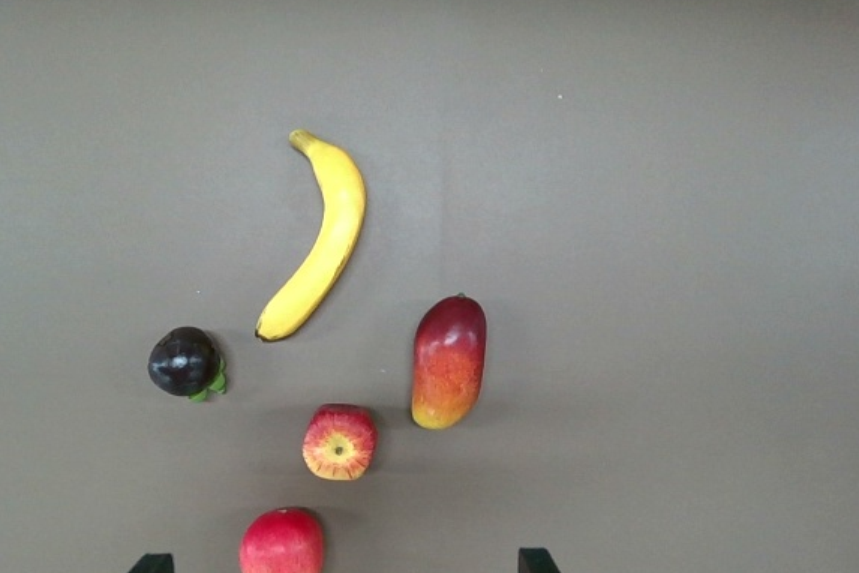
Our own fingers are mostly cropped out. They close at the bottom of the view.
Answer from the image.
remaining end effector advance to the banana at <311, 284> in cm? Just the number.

35.1

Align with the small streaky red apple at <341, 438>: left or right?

left

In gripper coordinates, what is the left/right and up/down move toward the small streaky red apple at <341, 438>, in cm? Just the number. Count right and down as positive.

[-2.9, 4.8]

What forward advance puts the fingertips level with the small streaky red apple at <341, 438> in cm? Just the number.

33.0

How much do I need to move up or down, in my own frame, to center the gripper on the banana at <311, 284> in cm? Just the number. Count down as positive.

-8.4

